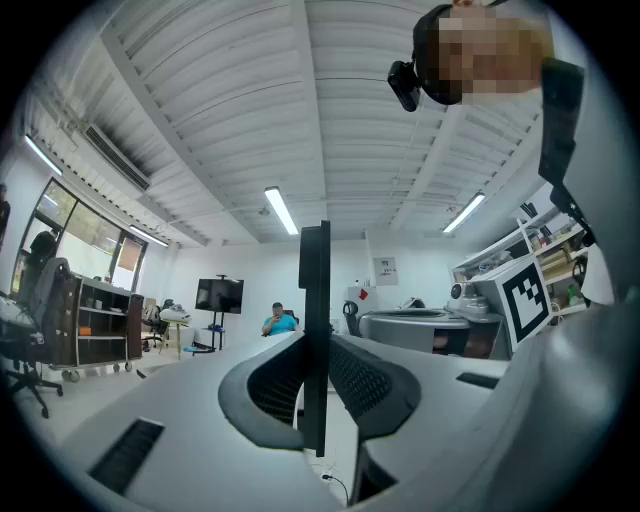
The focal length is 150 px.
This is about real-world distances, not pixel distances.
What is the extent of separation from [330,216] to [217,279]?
9.480 ft

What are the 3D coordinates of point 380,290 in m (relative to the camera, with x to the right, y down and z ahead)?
(1.177, 0.742, 2.801)

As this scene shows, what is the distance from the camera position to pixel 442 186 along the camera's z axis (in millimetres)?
2091

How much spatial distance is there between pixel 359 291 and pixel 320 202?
1.65m

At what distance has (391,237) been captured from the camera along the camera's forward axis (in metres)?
3.26

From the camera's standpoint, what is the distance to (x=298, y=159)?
182.5 cm

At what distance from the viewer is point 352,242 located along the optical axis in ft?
11.57

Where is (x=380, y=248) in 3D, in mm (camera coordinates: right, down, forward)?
(1308, -98, 3159)

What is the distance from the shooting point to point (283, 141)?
61.58 inches

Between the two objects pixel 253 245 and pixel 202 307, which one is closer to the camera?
pixel 202 307

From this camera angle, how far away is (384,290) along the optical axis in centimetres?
279.6

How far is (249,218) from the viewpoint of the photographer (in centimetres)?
304.0

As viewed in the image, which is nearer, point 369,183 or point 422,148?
point 422,148

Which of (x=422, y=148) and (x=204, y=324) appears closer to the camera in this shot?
(x=422, y=148)

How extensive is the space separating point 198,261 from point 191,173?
3.03m

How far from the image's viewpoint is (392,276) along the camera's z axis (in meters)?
2.89

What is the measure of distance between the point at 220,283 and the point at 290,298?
1629 millimetres
